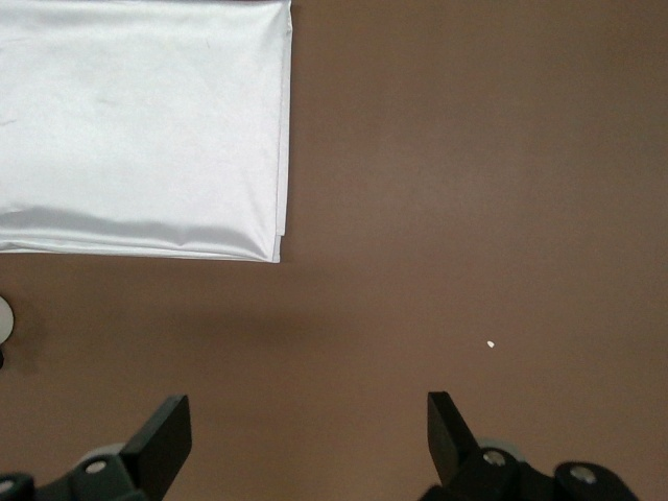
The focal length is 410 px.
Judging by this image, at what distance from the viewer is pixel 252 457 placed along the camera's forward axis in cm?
58.8

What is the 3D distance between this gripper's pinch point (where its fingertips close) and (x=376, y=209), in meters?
0.418

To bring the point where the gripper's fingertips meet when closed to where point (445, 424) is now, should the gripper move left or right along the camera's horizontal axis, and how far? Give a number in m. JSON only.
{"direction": "right", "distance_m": 0.044}

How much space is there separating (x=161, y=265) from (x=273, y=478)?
1.152 feet

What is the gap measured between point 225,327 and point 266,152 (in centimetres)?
25.2

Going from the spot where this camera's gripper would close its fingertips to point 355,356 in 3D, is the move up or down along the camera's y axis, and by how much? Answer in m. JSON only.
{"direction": "down", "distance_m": 0.088}

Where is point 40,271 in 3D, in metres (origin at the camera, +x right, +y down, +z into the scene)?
(-0.429, 0.029, 0.579)

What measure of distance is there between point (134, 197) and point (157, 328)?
188 mm

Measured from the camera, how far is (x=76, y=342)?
58.5 centimetres

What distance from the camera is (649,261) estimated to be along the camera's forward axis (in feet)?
1.806

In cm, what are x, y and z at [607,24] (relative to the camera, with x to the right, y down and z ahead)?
(36.0, -30.2, 53.0)

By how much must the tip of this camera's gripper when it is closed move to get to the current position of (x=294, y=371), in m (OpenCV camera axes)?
(-0.049, 0.110, 0.414)

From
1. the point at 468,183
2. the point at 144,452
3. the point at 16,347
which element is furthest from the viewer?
the point at 16,347

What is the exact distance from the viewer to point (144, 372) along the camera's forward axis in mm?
585

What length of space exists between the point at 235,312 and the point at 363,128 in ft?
1.028

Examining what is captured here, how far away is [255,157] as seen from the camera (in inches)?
21.86

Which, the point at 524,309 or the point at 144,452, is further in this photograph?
the point at 524,309

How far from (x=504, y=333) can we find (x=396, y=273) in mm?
174

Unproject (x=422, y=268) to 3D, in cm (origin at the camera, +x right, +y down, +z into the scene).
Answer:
(11.9, 2.3, 56.2)

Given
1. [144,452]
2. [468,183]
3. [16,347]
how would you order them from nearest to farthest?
1. [144,452]
2. [468,183]
3. [16,347]

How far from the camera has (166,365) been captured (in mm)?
583

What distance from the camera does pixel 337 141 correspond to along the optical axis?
0.554m

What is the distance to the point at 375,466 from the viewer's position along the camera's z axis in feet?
1.911

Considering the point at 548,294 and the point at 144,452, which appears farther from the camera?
the point at 548,294

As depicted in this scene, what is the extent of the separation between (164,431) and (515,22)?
62.1 centimetres

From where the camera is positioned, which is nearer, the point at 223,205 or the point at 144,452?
the point at 144,452

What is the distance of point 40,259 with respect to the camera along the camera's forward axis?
578 millimetres
